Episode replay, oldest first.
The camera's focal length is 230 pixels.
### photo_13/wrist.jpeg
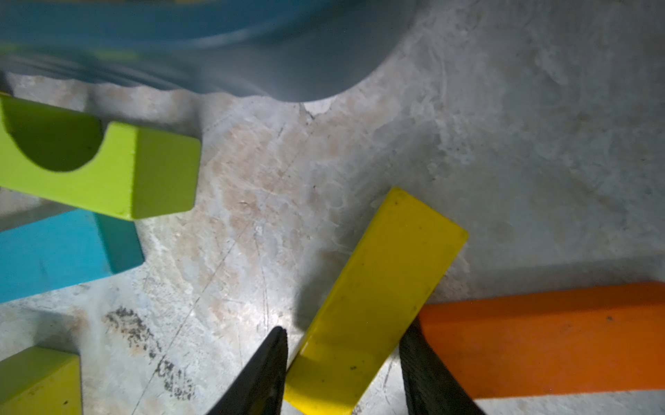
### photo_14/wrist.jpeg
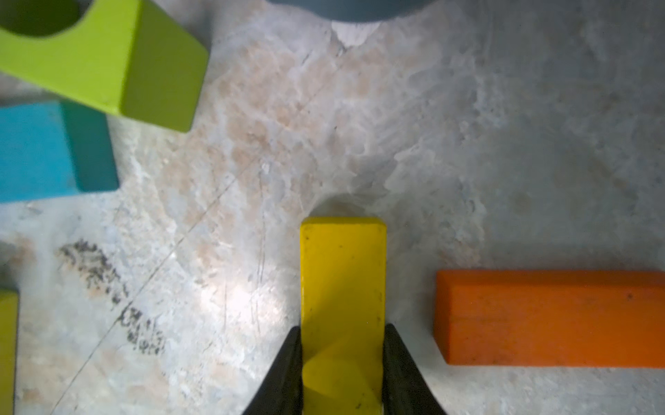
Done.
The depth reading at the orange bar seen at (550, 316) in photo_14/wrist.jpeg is 3.2 inches.
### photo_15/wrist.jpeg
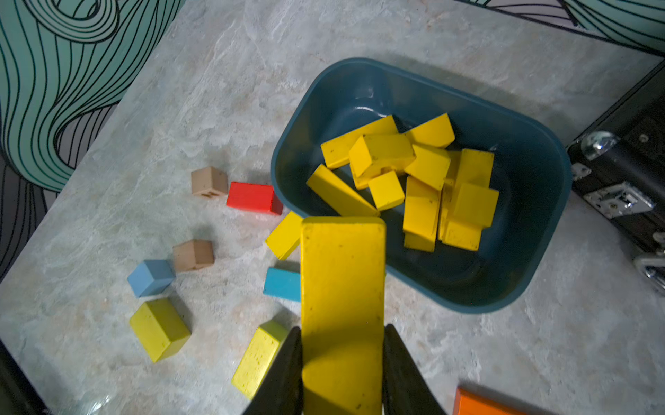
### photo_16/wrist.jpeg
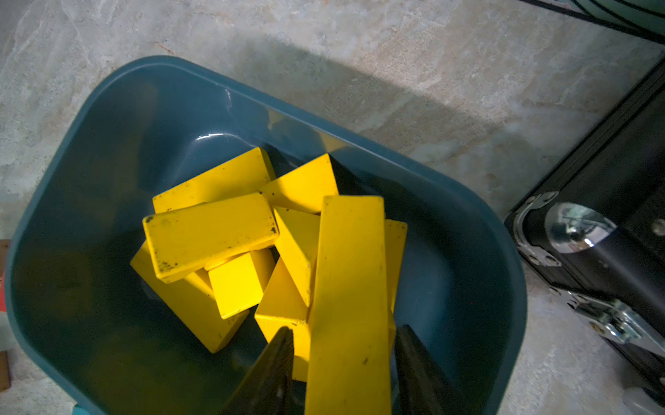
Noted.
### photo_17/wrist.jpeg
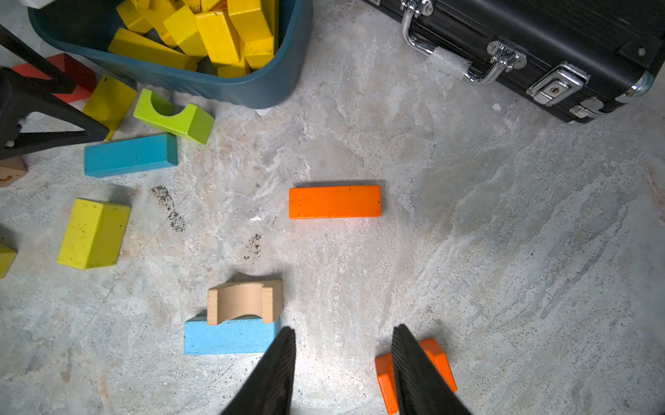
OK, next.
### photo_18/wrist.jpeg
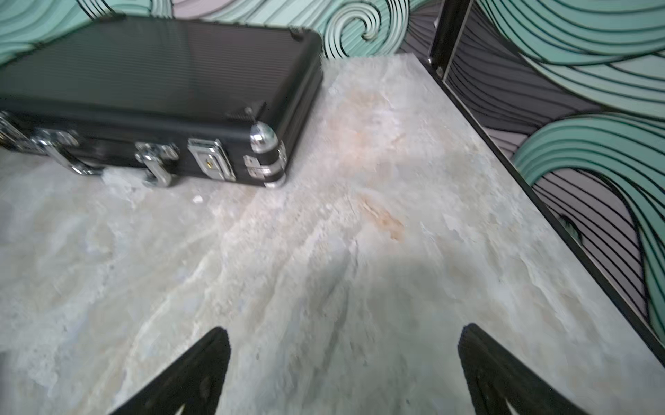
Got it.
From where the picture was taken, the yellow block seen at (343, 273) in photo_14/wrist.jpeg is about 3.1 inches away.
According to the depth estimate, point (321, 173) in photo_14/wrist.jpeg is 3.5 inches from the camera.
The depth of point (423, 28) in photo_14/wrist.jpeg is 3.3 inches.
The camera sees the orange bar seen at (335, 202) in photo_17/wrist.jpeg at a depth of 9.0 inches.
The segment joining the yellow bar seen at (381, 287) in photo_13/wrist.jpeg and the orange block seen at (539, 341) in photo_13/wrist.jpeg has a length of 2.2 inches.
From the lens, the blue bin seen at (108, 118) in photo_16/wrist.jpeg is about 5.5 inches away.
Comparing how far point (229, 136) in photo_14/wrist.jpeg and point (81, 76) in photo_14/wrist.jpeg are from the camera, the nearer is point (81, 76) in photo_14/wrist.jpeg.
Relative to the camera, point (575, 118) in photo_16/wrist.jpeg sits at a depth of 6.1 inches.
